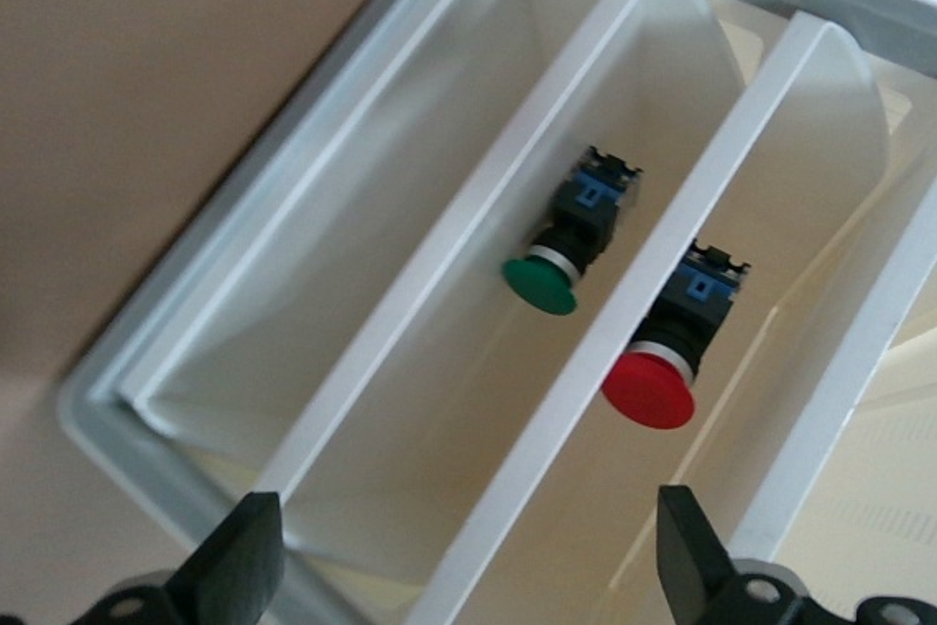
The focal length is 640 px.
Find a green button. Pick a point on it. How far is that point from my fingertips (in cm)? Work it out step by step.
Where the fingertips would meet: pixel (473, 503), depth ≈ 16.4 cm
Green button: pixel (531, 278), depth ≈ 28.9 cm
Forward = object depth - fingertip depth = 28.9 - 16.4 = 12.5 cm
Right of the fingertips ≈ 1.9 cm
Down from the fingertips ≈ -5.5 cm
Distance = √(forward² + right² + down²) = √(12.5² + 1.9² + (-5.5)²) = 13.8 cm
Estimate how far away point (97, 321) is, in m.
0.23
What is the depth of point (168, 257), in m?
0.23
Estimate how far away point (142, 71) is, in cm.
19.2
